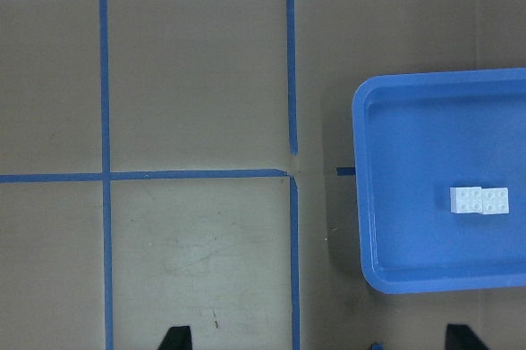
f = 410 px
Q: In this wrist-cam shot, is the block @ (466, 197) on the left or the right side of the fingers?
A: right
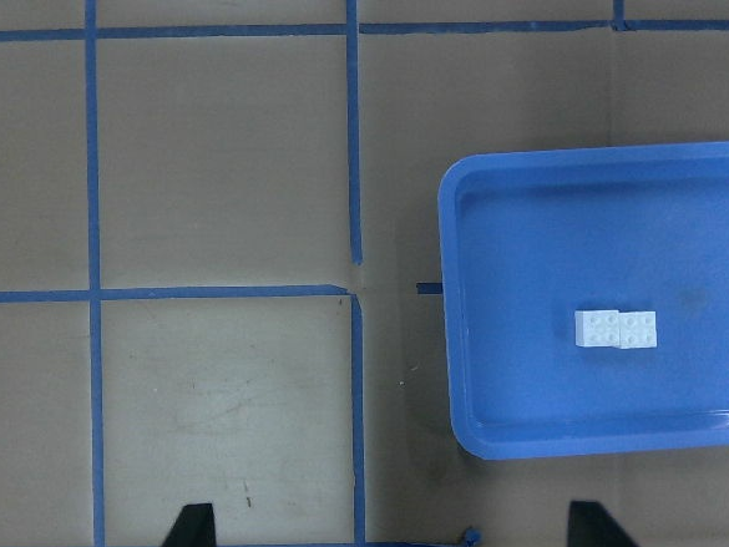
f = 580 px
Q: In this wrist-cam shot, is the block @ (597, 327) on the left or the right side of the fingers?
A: right
